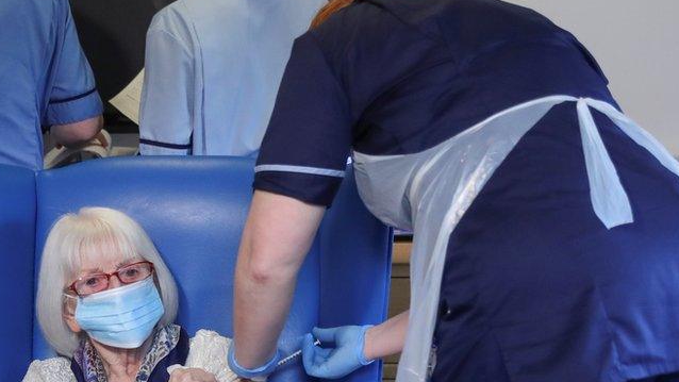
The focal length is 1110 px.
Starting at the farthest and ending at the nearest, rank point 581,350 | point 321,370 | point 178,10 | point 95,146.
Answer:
1. point 95,146
2. point 178,10
3. point 321,370
4. point 581,350

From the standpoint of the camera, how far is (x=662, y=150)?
1363 millimetres

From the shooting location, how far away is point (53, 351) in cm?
169

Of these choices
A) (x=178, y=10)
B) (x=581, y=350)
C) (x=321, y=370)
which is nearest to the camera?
(x=581, y=350)

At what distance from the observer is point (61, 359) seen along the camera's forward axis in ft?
5.48

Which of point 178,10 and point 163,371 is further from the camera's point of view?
point 178,10

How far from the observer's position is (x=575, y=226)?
121 centimetres

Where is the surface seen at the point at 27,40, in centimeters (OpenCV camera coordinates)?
(-55, -27, 196)

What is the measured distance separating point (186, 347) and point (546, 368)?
66 centimetres

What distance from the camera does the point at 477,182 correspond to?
1247 millimetres

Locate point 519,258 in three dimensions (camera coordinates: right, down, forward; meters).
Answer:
(0.19, 0.07, 1.20)

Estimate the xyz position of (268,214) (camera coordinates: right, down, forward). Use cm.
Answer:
(-8, 3, 128)

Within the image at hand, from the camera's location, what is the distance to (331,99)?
1284 mm

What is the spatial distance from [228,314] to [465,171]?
59cm

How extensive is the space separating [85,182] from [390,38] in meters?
0.64

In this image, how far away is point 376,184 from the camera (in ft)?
4.51

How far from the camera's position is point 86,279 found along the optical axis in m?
1.61

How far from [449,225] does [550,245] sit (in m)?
0.12

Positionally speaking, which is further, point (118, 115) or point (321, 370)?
point (118, 115)

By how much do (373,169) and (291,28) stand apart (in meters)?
0.93

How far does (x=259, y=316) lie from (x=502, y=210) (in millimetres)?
333

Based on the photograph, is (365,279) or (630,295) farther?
(365,279)

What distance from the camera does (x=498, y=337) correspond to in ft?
3.93
